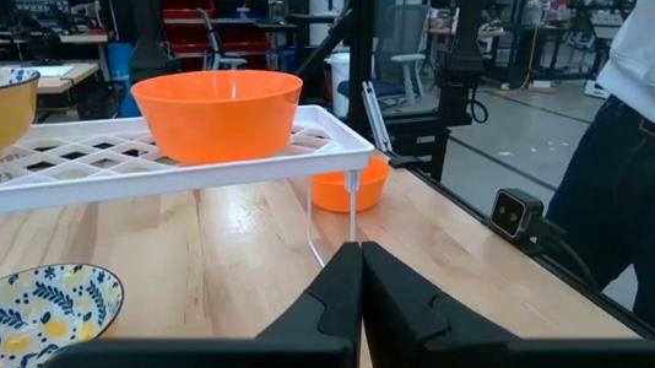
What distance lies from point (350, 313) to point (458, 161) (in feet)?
8.547

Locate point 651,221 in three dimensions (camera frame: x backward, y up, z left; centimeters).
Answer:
(-46.4, -4.4, -38.4)

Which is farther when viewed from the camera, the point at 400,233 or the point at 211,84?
the point at 400,233

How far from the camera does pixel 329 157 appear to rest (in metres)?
0.262

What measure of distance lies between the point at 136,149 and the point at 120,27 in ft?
12.674

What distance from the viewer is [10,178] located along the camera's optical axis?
240 millimetres

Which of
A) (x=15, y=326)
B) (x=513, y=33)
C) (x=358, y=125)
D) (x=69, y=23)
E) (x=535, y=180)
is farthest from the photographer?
(x=513, y=33)

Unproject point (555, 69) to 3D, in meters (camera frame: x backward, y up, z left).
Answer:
(-4.091, 1.180, -2.344)

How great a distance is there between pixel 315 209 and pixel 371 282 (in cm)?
43.2

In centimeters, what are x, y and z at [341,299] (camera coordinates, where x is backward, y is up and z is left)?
(-7.1, -2.1, -0.3)

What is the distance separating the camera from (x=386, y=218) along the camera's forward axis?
49.3 cm

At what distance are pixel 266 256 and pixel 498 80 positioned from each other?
433.0 cm

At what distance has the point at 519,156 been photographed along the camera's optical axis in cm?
262.2

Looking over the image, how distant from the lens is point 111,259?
1.340ft

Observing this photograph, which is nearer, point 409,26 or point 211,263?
point 211,263

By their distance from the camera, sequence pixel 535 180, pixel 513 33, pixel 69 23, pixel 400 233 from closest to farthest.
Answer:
pixel 400 233 < pixel 535 180 < pixel 69 23 < pixel 513 33

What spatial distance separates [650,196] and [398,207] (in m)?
0.293

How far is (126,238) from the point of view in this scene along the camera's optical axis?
447 mm

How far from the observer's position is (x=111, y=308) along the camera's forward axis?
281 mm

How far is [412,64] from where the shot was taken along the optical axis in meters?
3.474

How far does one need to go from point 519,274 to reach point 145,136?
37.3 cm

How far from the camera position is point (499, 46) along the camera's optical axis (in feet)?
13.125
